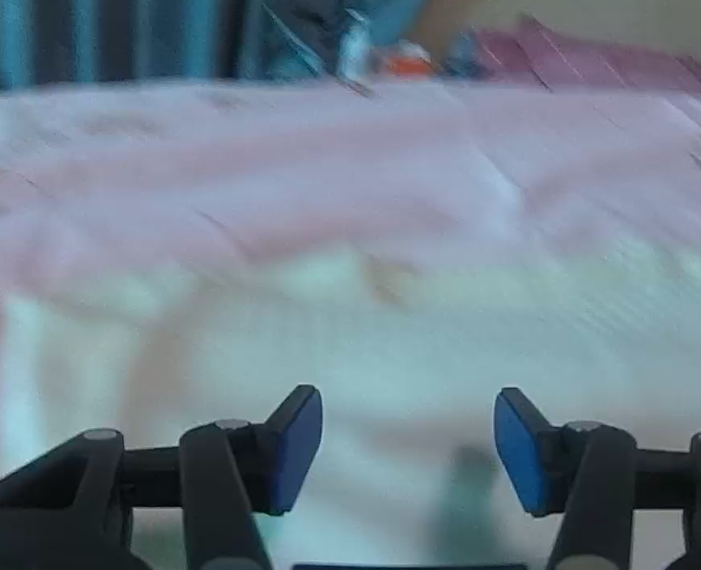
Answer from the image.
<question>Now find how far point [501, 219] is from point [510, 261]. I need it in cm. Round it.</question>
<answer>4</answer>
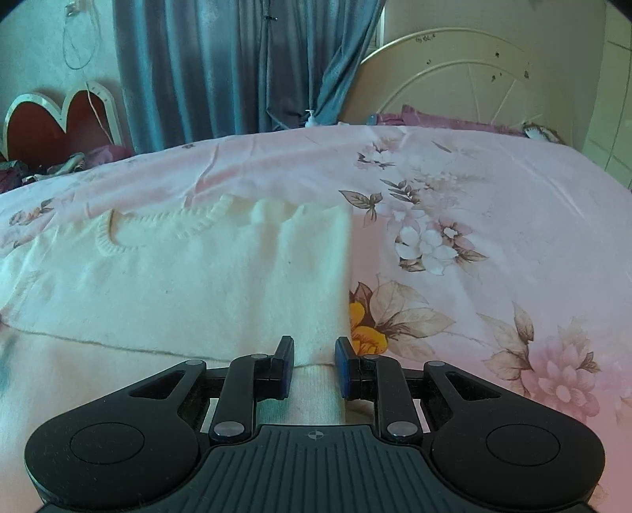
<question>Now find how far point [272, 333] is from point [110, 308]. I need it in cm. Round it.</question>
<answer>14</answer>
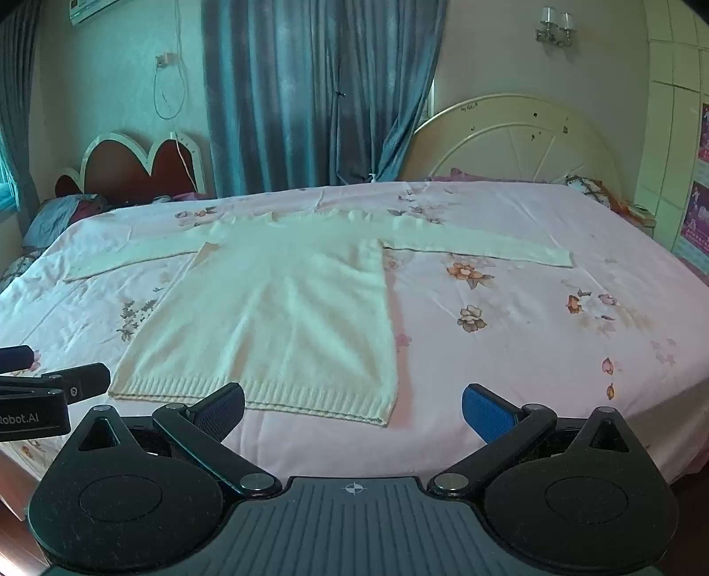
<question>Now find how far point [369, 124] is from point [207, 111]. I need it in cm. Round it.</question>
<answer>97</answer>
